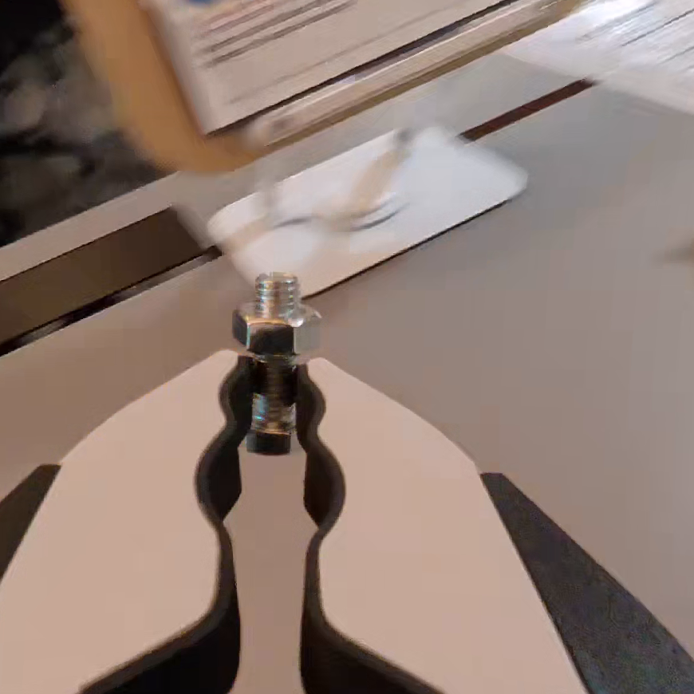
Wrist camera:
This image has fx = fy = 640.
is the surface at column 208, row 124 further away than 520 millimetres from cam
no
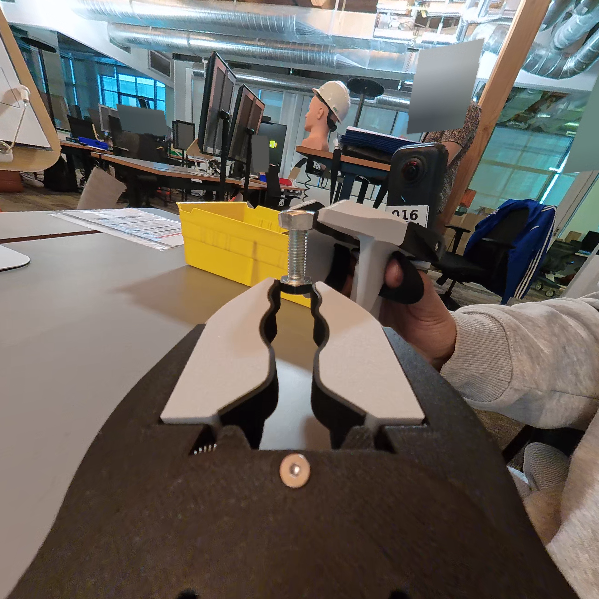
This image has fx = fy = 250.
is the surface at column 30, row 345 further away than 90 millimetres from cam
yes
